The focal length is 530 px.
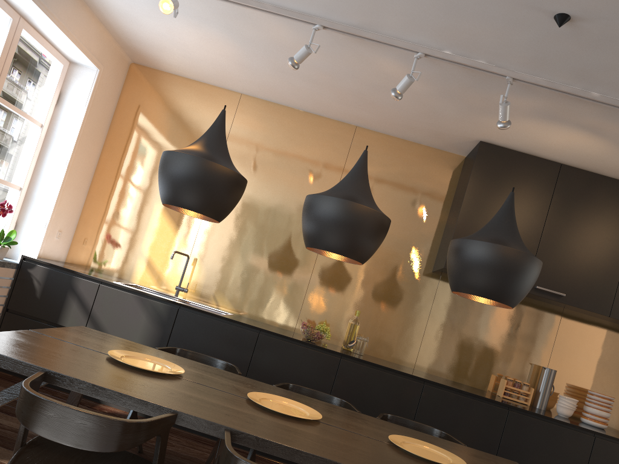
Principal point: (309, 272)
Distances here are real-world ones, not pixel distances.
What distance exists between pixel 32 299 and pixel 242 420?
2.75 meters

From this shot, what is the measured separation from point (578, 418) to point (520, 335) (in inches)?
32.9

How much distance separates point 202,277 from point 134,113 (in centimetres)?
161

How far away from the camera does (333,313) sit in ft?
15.2

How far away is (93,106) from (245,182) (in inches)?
105

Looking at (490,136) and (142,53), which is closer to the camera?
(490,136)

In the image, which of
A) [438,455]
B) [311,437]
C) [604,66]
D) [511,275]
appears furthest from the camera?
[604,66]

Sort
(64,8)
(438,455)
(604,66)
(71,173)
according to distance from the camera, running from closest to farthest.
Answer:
(438,455) < (604,66) < (64,8) < (71,173)

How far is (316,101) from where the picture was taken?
4442 millimetres

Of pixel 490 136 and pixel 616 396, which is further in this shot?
pixel 616 396

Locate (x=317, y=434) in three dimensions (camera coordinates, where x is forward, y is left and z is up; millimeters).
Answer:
(2149, -33, -651)

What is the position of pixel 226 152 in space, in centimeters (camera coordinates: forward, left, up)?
(248, 38, 56)

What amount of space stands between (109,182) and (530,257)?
379cm

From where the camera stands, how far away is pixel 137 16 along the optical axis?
3.85m

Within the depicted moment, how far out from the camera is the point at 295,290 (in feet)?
15.3

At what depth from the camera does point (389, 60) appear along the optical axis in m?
3.39

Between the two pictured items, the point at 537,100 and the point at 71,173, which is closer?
the point at 537,100

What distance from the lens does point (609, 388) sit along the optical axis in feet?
14.8

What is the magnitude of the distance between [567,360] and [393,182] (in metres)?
2.12

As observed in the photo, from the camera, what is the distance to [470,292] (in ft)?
7.60

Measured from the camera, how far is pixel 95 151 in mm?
4711

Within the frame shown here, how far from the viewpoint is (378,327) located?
181 inches

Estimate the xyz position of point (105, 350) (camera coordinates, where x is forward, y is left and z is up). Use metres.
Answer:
(2.53, 0.97, -0.37)
